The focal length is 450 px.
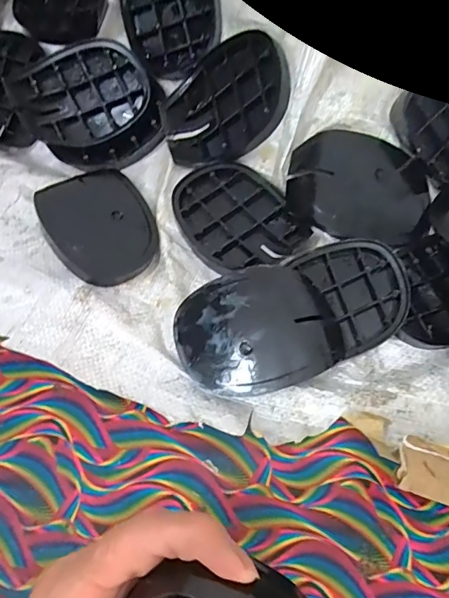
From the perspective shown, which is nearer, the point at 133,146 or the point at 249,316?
the point at 249,316

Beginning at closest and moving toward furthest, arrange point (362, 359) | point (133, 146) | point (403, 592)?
point (403, 592) → point (362, 359) → point (133, 146)

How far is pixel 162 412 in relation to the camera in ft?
1.029

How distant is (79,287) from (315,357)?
190 millimetres

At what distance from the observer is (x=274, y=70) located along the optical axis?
36.8 cm

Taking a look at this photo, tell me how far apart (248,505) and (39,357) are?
182mm

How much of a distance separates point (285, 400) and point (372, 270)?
0.122m

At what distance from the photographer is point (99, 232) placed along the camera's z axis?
369 mm

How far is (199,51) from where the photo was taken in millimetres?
409

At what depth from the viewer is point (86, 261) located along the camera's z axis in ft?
1.173

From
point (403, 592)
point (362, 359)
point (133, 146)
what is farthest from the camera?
point (133, 146)

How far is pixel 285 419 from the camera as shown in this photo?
0.322m

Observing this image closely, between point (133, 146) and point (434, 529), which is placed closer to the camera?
point (434, 529)

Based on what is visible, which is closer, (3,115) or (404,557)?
(404,557)

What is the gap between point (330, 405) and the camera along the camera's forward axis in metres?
0.325

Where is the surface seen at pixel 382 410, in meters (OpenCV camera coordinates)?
(0.115, 0.081, 0.327)

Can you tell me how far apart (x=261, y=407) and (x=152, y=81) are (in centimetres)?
31.4

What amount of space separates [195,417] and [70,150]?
28.1cm

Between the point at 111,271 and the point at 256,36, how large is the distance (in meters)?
0.230

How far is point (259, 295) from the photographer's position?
325mm

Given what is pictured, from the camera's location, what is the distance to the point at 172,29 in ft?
1.391

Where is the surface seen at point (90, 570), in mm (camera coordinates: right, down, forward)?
(-51, 104, 171)

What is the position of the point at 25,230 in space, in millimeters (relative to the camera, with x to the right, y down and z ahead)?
(-170, -58, 385)
